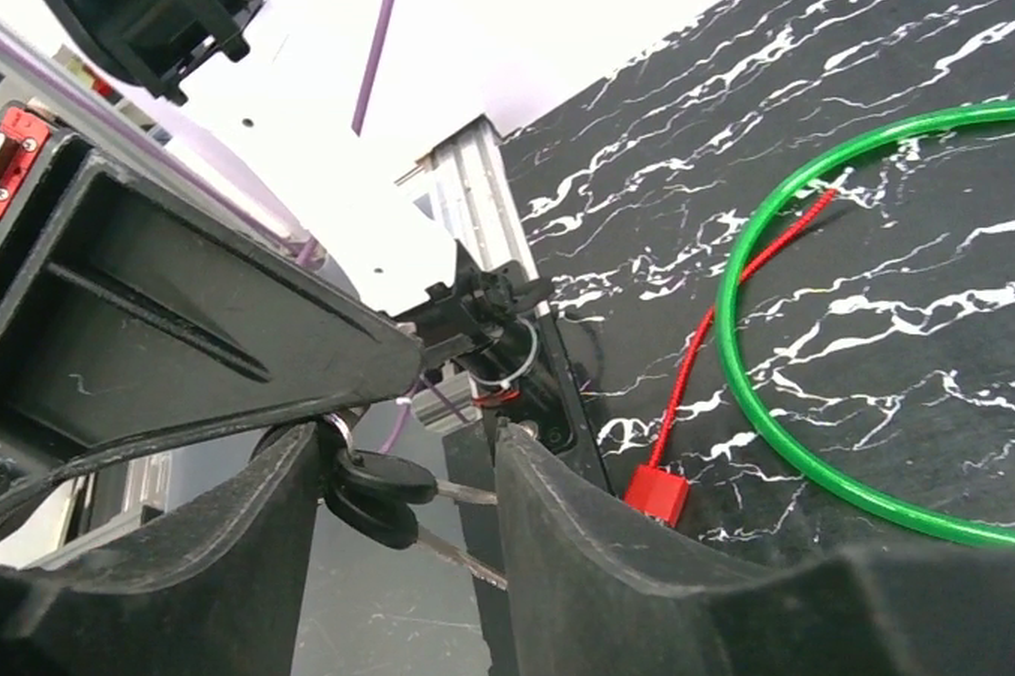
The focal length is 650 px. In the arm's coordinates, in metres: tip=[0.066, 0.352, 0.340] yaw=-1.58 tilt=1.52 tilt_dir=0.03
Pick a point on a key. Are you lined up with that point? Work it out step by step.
Key: pixel (383, 475)
Going straight down, the gripper lands at: (732, 666)
Gap right in the image ≈ -0.006 m
Gap up in the image ≈ -0.008 m (measured parallel to the ground, though from here the point appears above the landing spot)
Image right, in the arm's axes = (cos(yaw), sin(yaw)) = (cos(-1.58), sin(-1.58)) = (-0.009, -1.000)
Image up, in the arm's axes = (-sin(yaw), cos(yaw)) = (1.000, -0.009)
Move = gap right · image right + gap up · image up = -0.006 · (-0.009, -1.000) + (-0.008) · (1.000, -0.009) = (-0.008, 0.006) m
Goal = tip + move = (0.066, 0.352) + (-0.008, 0.006) = (0.058, 0.358) m
Length of the move = √((-0.008)² + 0.006²) = 0.010 m
Lined up (within 0.02 m)? 0.010 < 0.02, so yes
